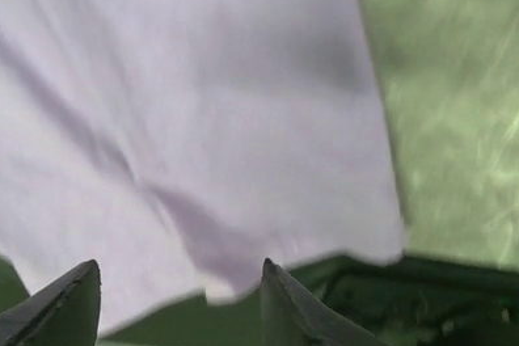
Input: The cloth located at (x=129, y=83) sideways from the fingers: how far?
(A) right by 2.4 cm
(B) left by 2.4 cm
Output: B
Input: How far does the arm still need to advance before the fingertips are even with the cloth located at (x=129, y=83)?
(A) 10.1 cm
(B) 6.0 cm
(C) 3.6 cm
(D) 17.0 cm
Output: A
